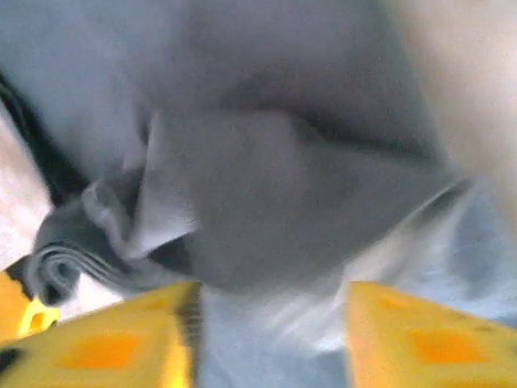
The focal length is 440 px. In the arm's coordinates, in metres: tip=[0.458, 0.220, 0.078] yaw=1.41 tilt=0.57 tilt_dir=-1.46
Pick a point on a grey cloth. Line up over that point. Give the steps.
Grey cloth: pixel (190, 31)
Going straight down, the gripper lands at: (360, 176)
Offset right in the picture ≈ -0.066 m
Offset up in the picture ≈ 0.029 m
Picture right, in the arm's axes = (cos(yaw), sin(yaw)) = (cos(1.41), sin(1.41)) = (0.160, 0.987)
Picture up, in the arm's axes = (-sin(yaw), cos(yaw)) = (-0.987, 0.160)
Move = offset right * picture right + offset up * picture up = -0.066 * (0.160, 0.987) + 0.029 * (-0.987, 0.160) = (-0.039, -0.061) m
Target = tip + move = (0.458, 0.220) + (-0.039, -0.061) = (0.419, 0.159) m
Length of the move = sqrt((-0.039)^2 + (-0.061)^2) = 0.072 m
Lined up before moving (within 0.02 m)? 0.072 >= 0.02, so no
